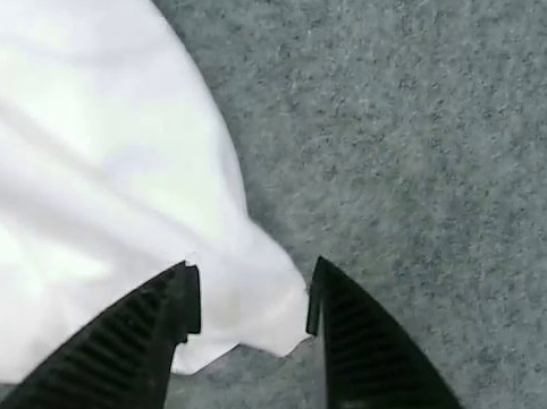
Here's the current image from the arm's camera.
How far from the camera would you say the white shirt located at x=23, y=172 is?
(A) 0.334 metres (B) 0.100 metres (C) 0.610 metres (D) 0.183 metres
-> D
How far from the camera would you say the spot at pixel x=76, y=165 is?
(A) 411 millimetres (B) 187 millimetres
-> B
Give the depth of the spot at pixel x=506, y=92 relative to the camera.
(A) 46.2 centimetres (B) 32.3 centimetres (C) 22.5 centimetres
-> C
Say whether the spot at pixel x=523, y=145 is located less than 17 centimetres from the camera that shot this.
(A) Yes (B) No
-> B
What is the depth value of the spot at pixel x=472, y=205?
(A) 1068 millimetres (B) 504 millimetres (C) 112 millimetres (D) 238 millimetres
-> D
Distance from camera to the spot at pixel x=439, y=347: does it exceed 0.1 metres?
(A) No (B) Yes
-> B
